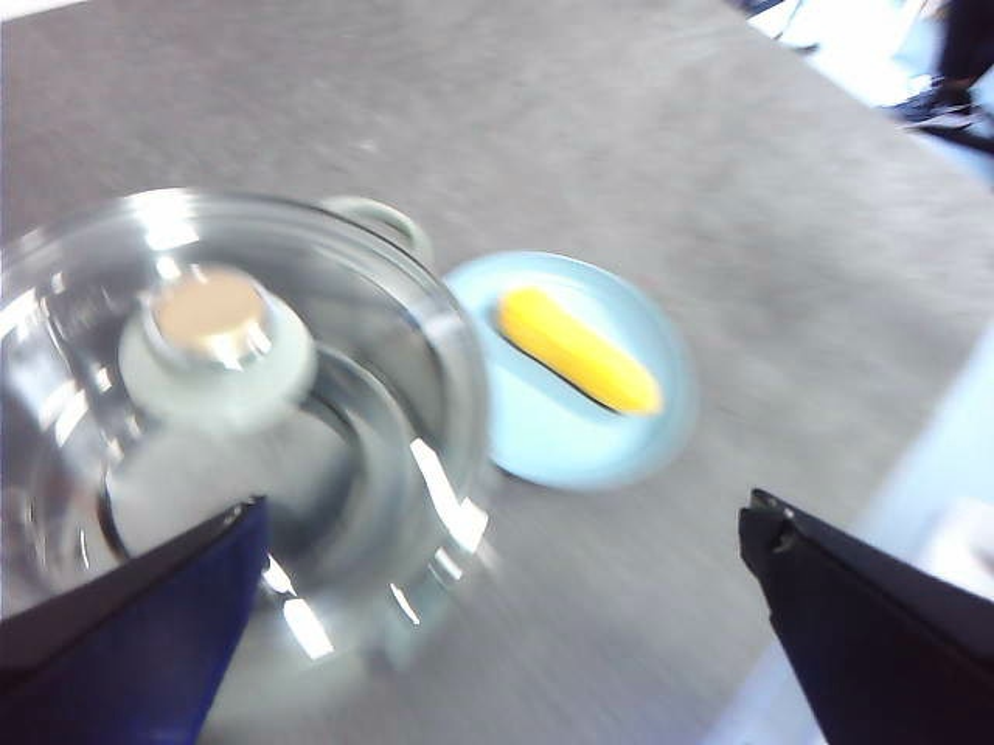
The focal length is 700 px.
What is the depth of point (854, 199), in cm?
72.2
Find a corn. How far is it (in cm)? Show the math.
Pixel: (533, 322)
Edges: (501, 298), (656, 412)
Apparent size = √((656 - 501)² + (412 - 298)²) = 192 px
True size ≈ 13.9 cm
Depth = focal length · true size / apparent size = 700 · 13.9 / 192 = 50.7 cm
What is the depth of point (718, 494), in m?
0.499
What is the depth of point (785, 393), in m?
0.563
